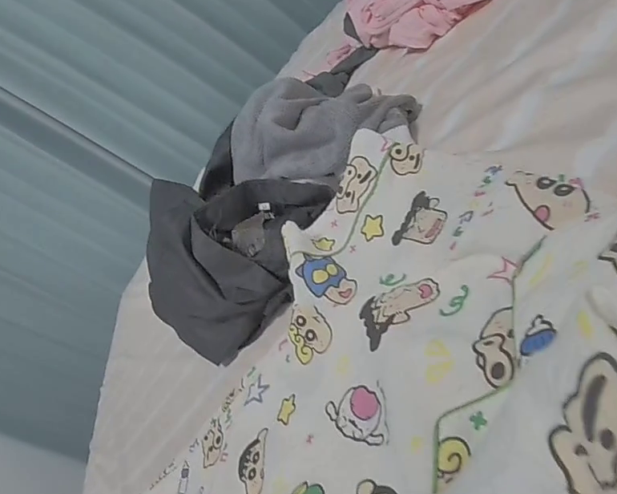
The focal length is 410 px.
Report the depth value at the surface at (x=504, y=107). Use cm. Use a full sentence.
The distance between the lens and the surface at (x=504, y=107) is 28.9cm.
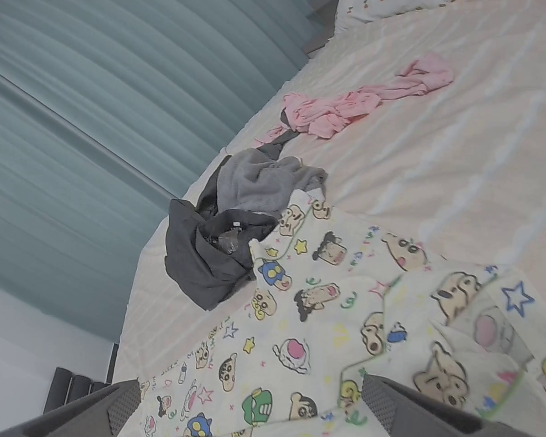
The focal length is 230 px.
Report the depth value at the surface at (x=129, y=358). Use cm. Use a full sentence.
The distance between the lens and the surface at (x=129, y=358) is 54.5cm.
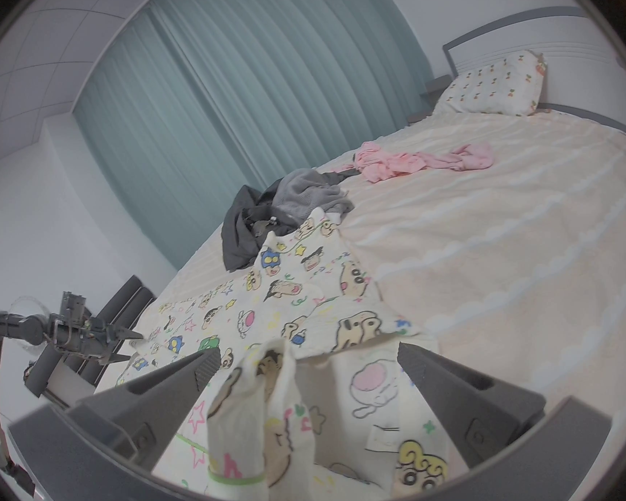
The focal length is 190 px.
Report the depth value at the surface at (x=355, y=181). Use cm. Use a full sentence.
The distance between the lens and the surface at (x=355, y=181) is 54.7cm.
